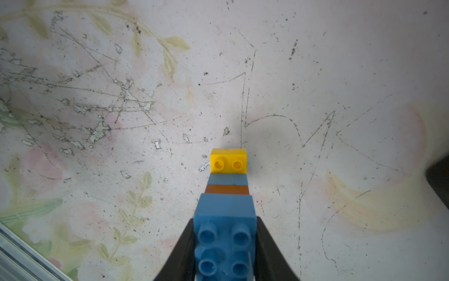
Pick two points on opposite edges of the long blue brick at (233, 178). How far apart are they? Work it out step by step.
Real size ≈ 3.1 cm
Opposite edges: (208, 178), (247, 179)
Size in pixels = √((247 − 208)² + (179 − 178)²) = 39 px
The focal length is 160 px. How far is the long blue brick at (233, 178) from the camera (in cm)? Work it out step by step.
Distance = focal length × real size ÷ size in pixels = 160 × 3.1 ÷ 39 = 12.7 cm
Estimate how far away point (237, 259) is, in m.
0.078
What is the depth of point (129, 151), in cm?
20.4
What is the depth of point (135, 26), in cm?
17.5
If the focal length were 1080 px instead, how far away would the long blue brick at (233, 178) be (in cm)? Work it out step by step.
Distance = focal length × real size ÷ size in pixels = 1080 × 3.1 ÷ 39 = 85.8 cm
